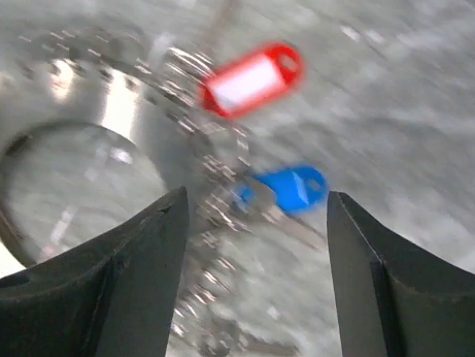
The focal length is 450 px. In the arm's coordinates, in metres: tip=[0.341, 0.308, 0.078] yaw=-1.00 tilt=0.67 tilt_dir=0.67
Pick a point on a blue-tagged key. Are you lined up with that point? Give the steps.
Blue-tagged key: pixel (296, 182)
Spot straight below the gripper: (275, 156)
Gap right in the image ≈ 0.010 m
Gap up in the image ≈ -0.011 m
Image right, in the arm's axes = (cos(yaw), sin(yaw)) = (cos(-1.00), sin(-1.00)) = (0.540, -0.841)
Image up, in the arm's axes = (-sin(yaw), cos(yaw)) = (0.841, 0.540)
Move = gap right × image right + gap up × image up = 0.010 × (0.540, -0.841) + (-0.011) × (0.841, 0.540) = (-0.004, -0.014) m
Goal = tip + move = (0.341, 0.308) + (-0.004, -0.014) = (0.337, 0.294) m
Distance to move = √((-0.004)² + (-0.014)²) = 0.015 m
Lined up (within 0.02 m)? 0.015 < 0.02, so yes
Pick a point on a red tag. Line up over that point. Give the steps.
Red tag: pixel (260, 76)
Spot straight below the gripper: (275, 156)
Gap right in the image ≈ -0.007 m
Gap up in the image ≈ 0.038 m
Image right, in the arm's axes = (cos(yaw), sin(yaw)) = (cos(-1.00), sin(-1.00)) = (0.540, -0.841)
Image up, in the arm's axes = (-sin(yaw), cos(yaw)) = (0.841, 0.540)
Move = gap right × image right + gap up × image up = -0.007 × (0.540, -0.841) + 0.038 × (0.841, 0.540) = (0.028, 0.026) m
Goal = tip + move = (0.341, 0.308) + (0.028, 0.026) = (0.369, 0.334) m
Distance to move = √(0.028² + 0.026²) = 0.038 m
Lined up before moving (within 0.02 m)? 0.038 ≥ 0.02, so no
